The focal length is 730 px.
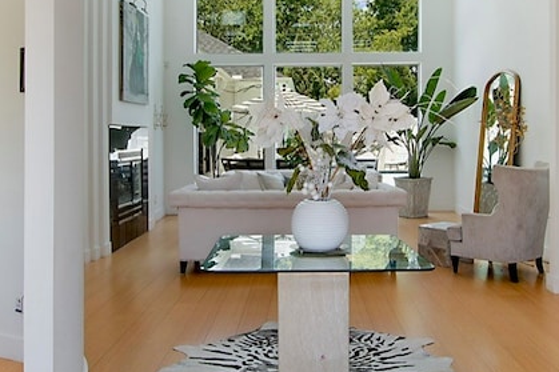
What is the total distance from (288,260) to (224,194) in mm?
2836

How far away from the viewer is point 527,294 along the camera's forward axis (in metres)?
5.44

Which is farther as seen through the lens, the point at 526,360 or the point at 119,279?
the point at 119,279

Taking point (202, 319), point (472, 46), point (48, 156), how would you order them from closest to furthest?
point (48, 156), point (202, 319), point (472, 46)

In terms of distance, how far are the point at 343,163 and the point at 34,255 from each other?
150cm

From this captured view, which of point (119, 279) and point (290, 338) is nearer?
point (290, 338)

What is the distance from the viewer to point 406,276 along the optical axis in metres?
6.10

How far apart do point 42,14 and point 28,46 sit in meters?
0.13

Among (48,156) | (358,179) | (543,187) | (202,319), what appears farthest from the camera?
(543,187)

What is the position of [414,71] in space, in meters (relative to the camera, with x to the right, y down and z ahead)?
(2.15, -1.83, 11.36)

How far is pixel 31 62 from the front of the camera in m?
2.83

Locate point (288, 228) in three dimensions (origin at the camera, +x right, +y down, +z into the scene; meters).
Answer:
(0.09, 0.36, 6.29)

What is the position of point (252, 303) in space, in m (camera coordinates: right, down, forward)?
(-0.18, 0.82, 5.21)

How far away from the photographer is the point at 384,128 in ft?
11.3

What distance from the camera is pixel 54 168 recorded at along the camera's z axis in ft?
9.40

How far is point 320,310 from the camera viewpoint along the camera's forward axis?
329cm

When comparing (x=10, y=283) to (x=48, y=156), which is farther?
(x=10, y=283)

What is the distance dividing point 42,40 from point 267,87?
8783mm

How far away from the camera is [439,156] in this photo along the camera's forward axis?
433 inches

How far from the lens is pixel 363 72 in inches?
452

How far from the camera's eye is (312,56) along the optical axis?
11.5m

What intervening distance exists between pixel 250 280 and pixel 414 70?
6425 mm

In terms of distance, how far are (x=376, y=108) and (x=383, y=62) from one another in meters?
8.21
